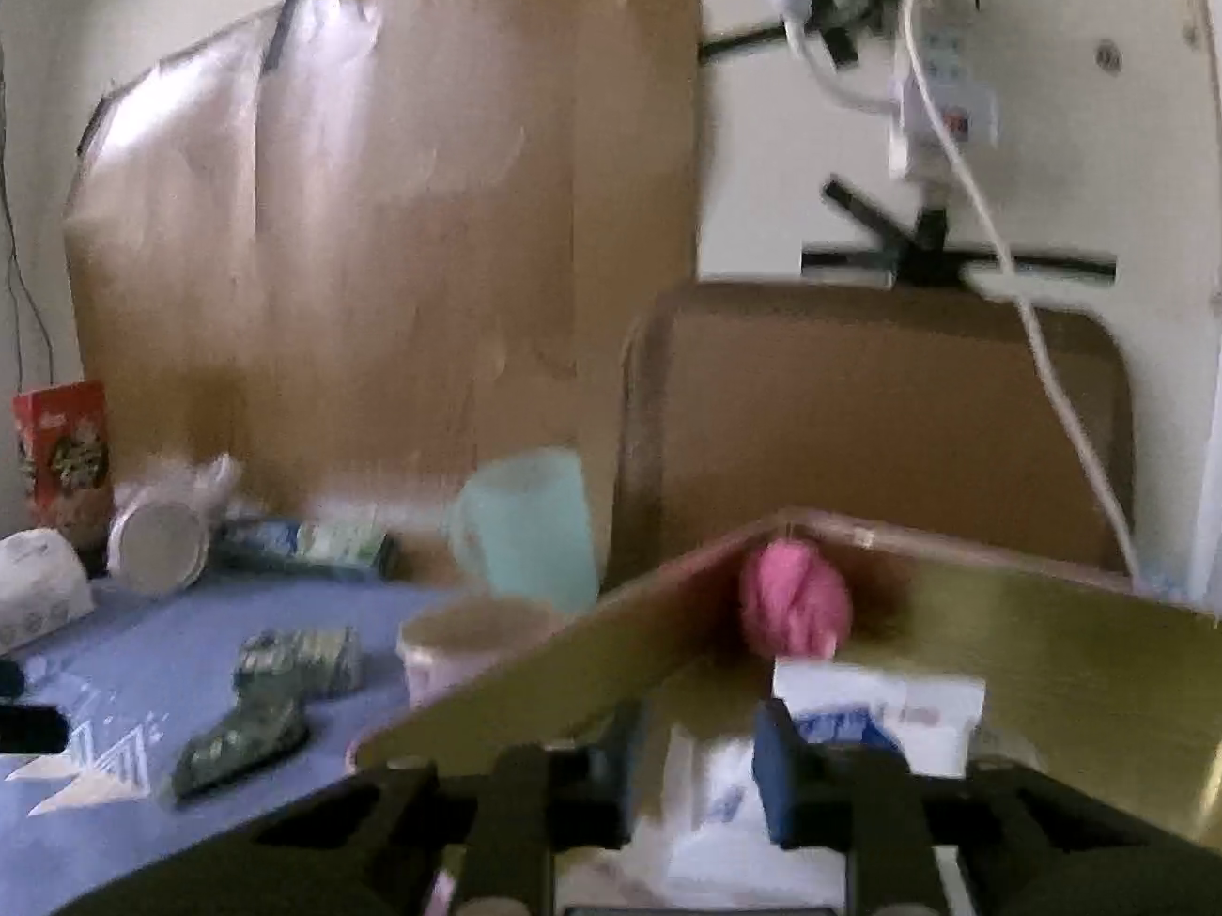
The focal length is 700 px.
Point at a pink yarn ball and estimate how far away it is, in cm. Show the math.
Location: (793, 597)
Opposite edges: (740, 598), (850, 598)
Span in the image = 850 − 740 = 110 px
Real span ≈ 5.9 cm
Distance = focal length × real span / span in the image = 700 × 5.9 / 110 = 37.5 cm
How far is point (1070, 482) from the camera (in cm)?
42.8
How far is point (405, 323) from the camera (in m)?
0.52
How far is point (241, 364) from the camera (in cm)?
55.5
